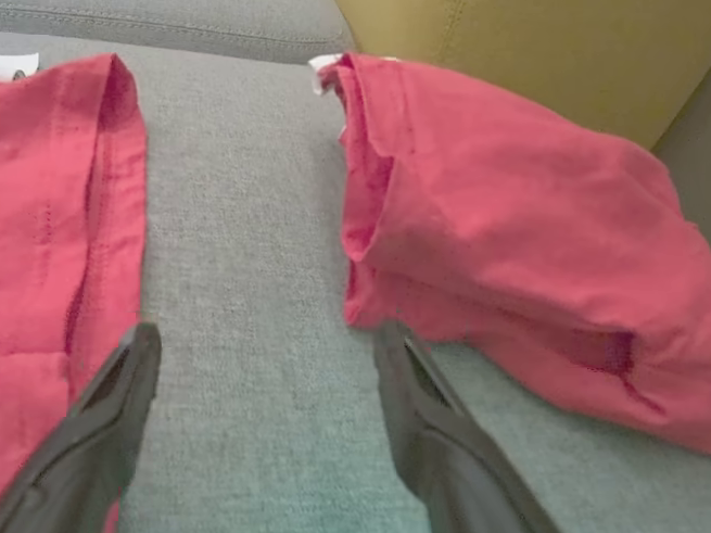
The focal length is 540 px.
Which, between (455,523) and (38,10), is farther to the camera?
(38,10)

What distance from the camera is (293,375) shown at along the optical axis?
151mm

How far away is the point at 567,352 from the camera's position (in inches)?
6.71

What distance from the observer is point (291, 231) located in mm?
198

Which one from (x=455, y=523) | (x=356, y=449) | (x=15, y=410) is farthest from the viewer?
(x=356, y=449)

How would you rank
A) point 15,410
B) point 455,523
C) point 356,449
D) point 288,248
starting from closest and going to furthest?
point 455,523
point 15,410
point 356,449
point 288,248

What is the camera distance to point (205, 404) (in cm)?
13.5

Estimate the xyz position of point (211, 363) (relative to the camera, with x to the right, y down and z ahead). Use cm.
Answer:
(-4.0, 2.7, 14.5)

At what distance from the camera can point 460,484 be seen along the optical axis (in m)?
0.075

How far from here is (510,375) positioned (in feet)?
0.579

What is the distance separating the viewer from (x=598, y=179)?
19.4cm

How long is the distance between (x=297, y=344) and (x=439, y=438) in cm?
8.3

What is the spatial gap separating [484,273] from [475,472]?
0.085 m

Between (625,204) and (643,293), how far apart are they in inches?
1.49

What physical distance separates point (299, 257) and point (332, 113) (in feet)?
0.427

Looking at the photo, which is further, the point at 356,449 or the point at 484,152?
the point at 484,152

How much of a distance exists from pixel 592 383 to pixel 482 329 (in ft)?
0.112

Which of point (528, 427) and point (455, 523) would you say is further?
point (528, 427)

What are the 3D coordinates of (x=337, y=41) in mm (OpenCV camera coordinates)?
(-19, -216, 529)

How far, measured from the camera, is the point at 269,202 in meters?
0.208

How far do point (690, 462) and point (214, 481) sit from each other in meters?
0.147

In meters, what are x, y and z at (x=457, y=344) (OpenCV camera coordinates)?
(0.032, 0.026, 0.181)

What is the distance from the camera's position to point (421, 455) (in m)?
0.085
